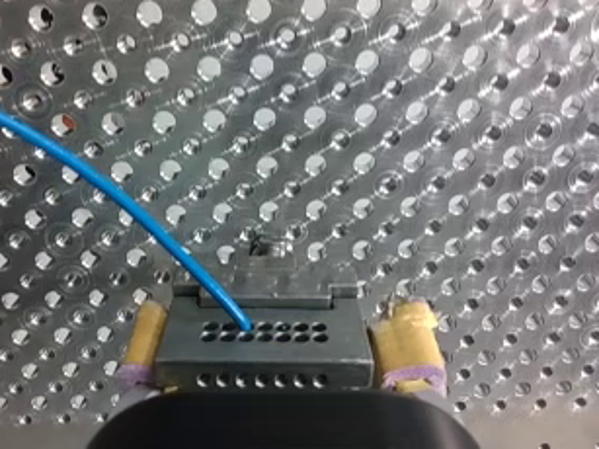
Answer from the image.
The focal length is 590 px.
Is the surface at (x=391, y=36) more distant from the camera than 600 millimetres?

no

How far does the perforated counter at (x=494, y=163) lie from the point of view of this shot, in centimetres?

25.7 centimetres

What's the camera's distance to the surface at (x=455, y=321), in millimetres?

289 millimetres

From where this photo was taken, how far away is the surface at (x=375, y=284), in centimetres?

27.8 centimetres

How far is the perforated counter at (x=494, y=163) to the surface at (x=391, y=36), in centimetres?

7.1 centimetres

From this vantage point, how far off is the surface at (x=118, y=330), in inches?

11.1 inches

